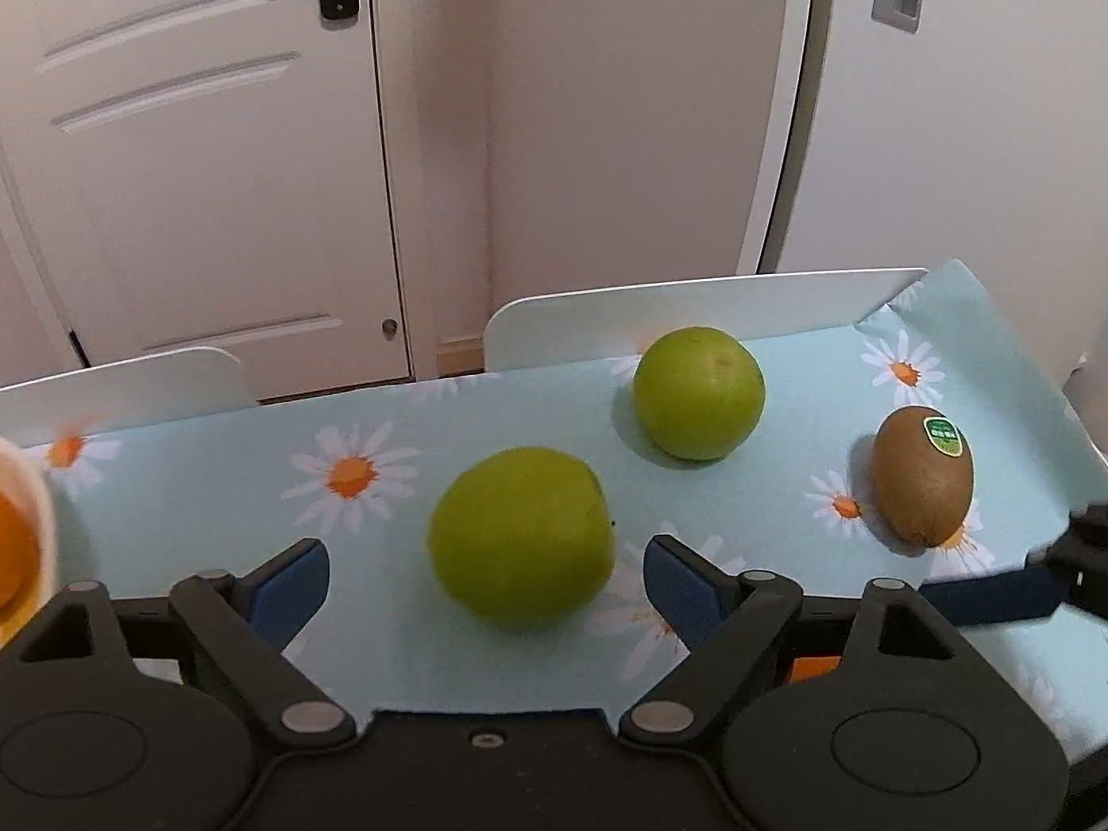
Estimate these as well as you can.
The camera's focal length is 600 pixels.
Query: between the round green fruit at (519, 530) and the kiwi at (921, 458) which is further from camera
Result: The kiwi
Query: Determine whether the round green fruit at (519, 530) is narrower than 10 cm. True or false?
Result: True
